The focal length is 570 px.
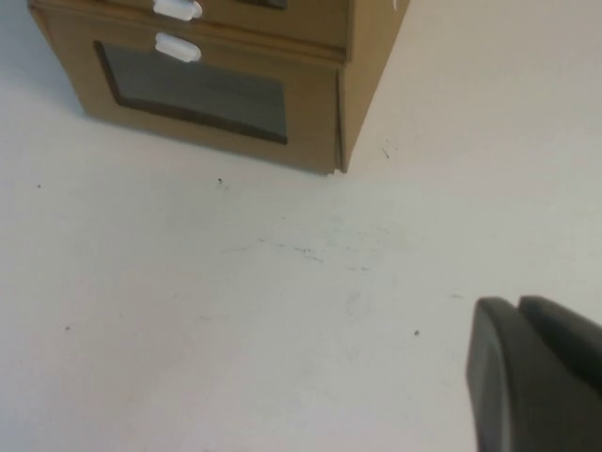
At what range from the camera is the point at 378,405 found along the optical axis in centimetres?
44.3

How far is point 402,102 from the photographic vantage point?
23.30 inches

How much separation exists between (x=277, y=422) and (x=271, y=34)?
11.75 inches

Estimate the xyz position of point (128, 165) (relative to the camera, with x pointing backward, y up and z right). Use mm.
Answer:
(-584, 75, -168)

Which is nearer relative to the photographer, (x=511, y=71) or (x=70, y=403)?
(x=70, y=403)

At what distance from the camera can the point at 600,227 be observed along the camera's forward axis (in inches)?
19.75

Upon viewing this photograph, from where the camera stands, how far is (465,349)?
0.458m

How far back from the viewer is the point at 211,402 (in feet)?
1.498

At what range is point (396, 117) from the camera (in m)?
0.583

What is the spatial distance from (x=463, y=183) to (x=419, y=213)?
0.174ft

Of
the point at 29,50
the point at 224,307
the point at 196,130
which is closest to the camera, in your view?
the point at 224,307

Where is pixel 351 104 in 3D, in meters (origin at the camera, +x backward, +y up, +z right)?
(-0.490, 0.115, 0.051)

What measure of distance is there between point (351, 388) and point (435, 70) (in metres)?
0.354

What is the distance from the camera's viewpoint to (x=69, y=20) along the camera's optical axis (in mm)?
489

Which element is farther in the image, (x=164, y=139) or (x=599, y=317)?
(x=164, y=139)

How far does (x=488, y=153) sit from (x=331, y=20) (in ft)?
0.755

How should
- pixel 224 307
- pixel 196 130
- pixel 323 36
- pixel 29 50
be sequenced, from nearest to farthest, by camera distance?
1. pixel 323 36
2. pixel 224 307
3. pixel 196 130
4. pixel 29 50

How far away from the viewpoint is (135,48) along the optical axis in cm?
49.5

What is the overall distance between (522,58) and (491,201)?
18.7cm

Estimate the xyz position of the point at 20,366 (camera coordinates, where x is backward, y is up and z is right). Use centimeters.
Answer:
(-48.7, -10.9, -23.1)

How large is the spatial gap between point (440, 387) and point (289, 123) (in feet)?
0.843

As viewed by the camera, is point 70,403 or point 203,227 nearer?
point 70,403

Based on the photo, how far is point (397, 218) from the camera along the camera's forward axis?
524mm
